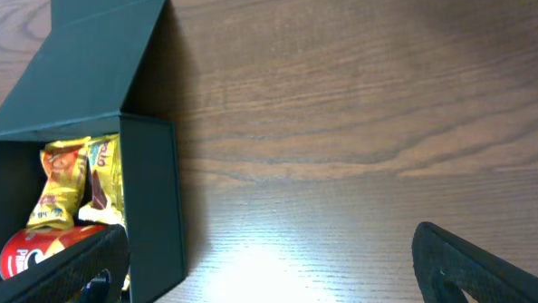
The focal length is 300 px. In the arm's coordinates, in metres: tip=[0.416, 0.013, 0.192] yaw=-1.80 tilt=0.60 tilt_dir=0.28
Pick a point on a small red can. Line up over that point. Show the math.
Small red can: at (32, 245)
Spot straight below the gripper: (332, 192)
Error right in the picture ≈ -0.312 m
Error up in the picture ≈ -0.063 m
Picture right, in the arm's axes = (cos(yaw), sin(yaw)) = (cos(-1.80), sin(-1.80)) = (-0.227, -0.974)
Picture up, in the arm's axes = (-sin(yaw), cos(yaw)) = (0.974, -0.227)
Move = error right * picture right + error up * picture up = -0.312 * (-0.227, -0.974) + (-0.063) * (0.974, -0.227) = (0.009, 0.318) m
Target = tip + move = (0.416, 0.013) + (0.009, 0.318) = (0.425, 0.331) m
Length of the move = sqrt(0.009^2 + 0.318^2) = 0.318 m
Lined up before the move (within 0.02 m)? 0.318 >= 0.02, so no
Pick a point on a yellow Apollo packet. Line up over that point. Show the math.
Yellow Apollo packet: at (62, 154)
Spot straight below the gripper: (332, 192)
Error right in the picture ≈ -0.323 m
Error up in the picture ≈ 0.036 m
Picture right, in the arm's axes = (cos(yaw), sin(yaw)) = (cos(-1.80), sin(-1.80)) = (-0.227, -0.974)
Picture up, in the arm's axes = (-sin(yaw), cos(yaw)) = (0.974, -0.227)
Move = error right * picture right + error up * picture up = -0.323 * (-0.227, -0.974) + 0.036 * (0.974, -0.227) = (0.108, 0.306) m
Target = tip + move = (0.416, 0.013) + (0.108, 0.306) = (0.524, 0.319) m
Length of the move = sqrt(0.108^2 + 0.306^2) = 0.324 m
Lined up before the move (within 0.02 m)? 0.324 >= 0.02, so no
